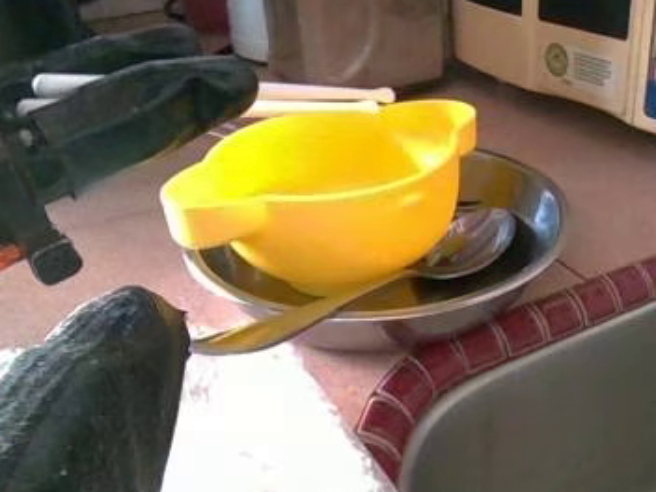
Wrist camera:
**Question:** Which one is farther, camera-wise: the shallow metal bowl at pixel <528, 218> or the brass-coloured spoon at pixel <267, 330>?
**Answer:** the shallow metal bowl

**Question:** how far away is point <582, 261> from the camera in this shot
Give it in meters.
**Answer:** 0.330m

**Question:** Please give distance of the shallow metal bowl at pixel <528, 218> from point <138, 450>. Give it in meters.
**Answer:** 0.275m

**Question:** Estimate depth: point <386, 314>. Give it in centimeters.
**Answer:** 27.0cm

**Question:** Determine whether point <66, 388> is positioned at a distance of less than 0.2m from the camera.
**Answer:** yes

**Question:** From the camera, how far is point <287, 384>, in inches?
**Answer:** 9.0in

